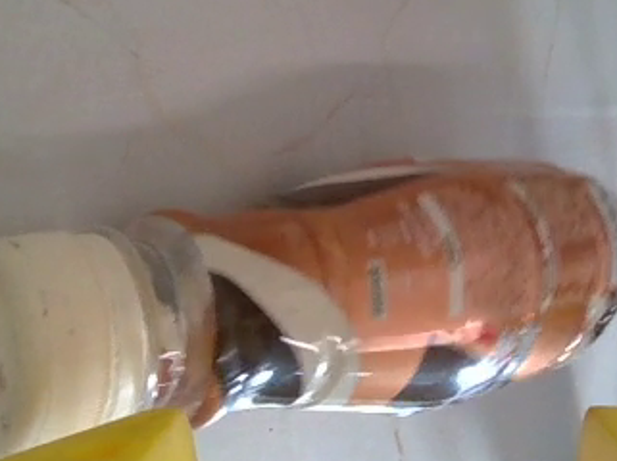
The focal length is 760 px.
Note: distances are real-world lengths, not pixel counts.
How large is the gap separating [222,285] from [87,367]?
0.081 feet

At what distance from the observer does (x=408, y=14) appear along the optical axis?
0.214m

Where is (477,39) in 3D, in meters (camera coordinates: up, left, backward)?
(0.065, -0.057, -0.248)

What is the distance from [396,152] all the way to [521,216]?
0.204 feet

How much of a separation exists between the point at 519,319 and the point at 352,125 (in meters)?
0.070

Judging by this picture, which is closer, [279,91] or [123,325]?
[123,325]

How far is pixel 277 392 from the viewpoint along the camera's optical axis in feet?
0.437

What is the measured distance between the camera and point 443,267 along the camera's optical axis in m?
0.148

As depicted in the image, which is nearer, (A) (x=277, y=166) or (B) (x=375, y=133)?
(A) (x=277, y=166)

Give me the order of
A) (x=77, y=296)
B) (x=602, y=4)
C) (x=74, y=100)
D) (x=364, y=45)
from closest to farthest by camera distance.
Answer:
1. (x=77, y=296)
2. (x=74, y=100)
3. (x=364, y=45)
4. (x=602, y=4)

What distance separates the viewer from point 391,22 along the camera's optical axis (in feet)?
0.681

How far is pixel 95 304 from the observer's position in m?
0.112

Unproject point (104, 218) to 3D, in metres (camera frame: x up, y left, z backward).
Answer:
(0.003, 0.037, -0.144)

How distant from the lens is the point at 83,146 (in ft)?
0.453

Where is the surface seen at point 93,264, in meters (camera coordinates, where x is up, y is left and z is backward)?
(-0.005, 0.031, -0.115)

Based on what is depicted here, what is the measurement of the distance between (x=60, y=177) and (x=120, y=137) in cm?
1.4

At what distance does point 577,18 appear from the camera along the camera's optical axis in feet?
1.042

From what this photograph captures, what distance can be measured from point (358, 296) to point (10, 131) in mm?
65

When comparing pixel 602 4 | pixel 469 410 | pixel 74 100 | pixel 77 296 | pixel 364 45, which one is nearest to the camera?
pixel 77 296

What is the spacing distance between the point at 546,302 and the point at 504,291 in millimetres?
13

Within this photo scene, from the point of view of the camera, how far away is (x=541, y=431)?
1.096 feet

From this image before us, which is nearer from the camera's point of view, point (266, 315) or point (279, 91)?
point (266, 315)

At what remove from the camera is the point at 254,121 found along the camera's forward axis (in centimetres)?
17.1
